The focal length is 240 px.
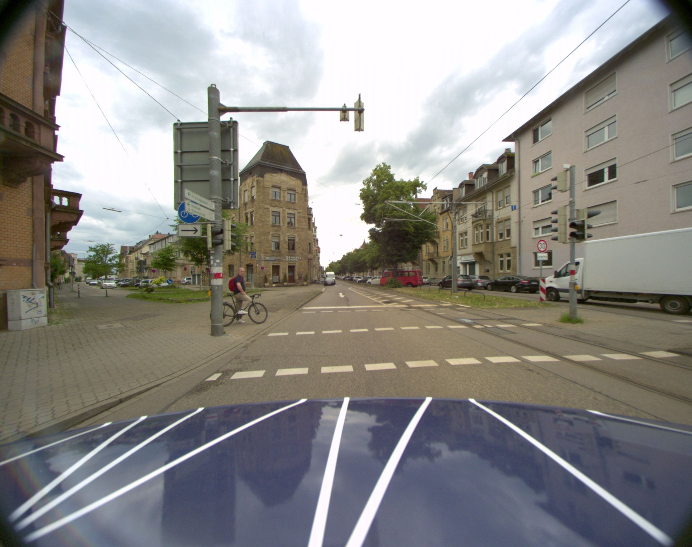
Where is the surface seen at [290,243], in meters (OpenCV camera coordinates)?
(-8.40, -4.83, 35.82)

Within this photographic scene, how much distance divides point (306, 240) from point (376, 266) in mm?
11046

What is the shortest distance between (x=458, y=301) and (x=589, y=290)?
5.52 metres

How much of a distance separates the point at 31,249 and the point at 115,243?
73150 millimetres

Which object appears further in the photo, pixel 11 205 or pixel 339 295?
pixel 339 295

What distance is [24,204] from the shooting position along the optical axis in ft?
22.1

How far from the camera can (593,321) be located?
313 inches

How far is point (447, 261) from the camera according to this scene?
38813 millimetres

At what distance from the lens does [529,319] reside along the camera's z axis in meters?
8.65

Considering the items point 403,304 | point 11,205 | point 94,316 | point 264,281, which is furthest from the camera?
point 264,281

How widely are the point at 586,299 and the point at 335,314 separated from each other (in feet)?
38.0

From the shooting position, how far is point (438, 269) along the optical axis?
41.7 meters

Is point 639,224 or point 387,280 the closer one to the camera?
point 639,224

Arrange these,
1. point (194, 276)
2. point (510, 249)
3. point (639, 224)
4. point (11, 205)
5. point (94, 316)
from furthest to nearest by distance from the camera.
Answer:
point (194, 276) > point (510, 249) > point (639, 224) > point (94, 316) > point (11, 205)

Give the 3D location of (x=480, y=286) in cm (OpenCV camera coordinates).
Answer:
(1321, 108, 2408)

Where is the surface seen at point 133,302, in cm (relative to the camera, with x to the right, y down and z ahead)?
(-1331, 163, 1510)

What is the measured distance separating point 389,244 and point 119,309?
68.0ft

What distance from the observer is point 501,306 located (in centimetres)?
1226

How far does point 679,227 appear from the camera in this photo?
13.5 metres

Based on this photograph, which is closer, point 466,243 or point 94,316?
point 94,316

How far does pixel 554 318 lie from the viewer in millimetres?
8656

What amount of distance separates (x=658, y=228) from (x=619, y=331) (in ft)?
46.5

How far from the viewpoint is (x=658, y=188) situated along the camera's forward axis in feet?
46.9
